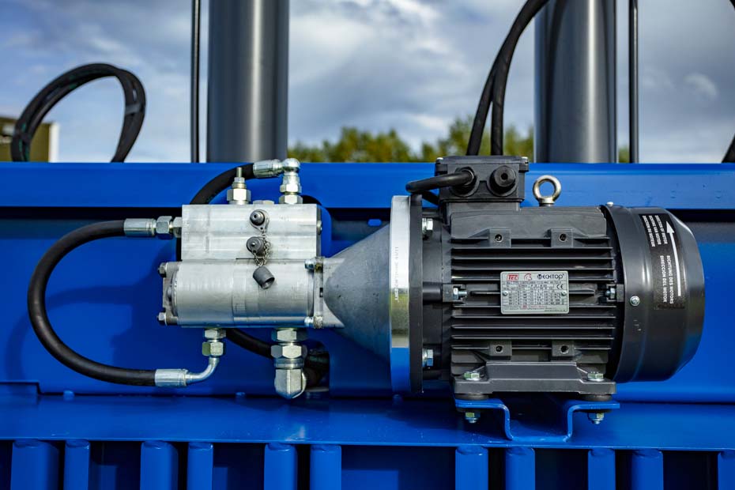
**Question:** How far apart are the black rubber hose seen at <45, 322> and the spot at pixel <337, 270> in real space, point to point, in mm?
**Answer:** 353mm

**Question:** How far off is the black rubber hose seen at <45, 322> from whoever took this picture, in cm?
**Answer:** 102.2cm

